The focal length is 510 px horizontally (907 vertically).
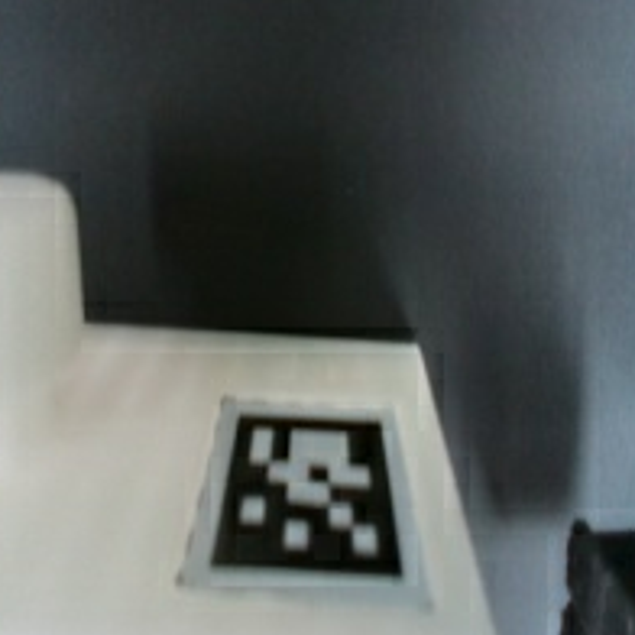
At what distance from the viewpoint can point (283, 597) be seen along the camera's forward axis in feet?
0.166

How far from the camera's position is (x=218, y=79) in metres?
0.078

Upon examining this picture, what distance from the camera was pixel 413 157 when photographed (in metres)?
0.080

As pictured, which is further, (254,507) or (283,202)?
(283,202)

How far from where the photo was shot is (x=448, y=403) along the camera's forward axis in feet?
0.290

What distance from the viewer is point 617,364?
0.284 feet

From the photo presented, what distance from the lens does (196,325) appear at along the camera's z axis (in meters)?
0.086

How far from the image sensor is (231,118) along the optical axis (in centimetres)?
8.0

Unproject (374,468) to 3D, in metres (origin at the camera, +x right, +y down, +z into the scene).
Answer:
(0.007, 0.011, 0.065)

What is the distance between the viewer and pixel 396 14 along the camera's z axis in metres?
0.076

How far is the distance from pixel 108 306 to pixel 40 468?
2.7 centimetres

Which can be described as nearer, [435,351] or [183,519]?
[183,519]

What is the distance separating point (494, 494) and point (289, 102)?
0.172 feet

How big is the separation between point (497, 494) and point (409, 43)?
1.85 inches

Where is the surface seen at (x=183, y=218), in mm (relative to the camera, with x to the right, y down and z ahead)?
(-22, -9, 83)

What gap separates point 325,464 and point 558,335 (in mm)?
45

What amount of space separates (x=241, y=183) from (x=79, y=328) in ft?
0.088

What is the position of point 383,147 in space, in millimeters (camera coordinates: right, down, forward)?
(10, -15, 80)

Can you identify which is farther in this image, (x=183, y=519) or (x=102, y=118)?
(x=102, y=118)

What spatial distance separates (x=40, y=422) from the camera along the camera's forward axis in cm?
6.4

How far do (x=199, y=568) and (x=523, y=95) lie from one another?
61 millimetres
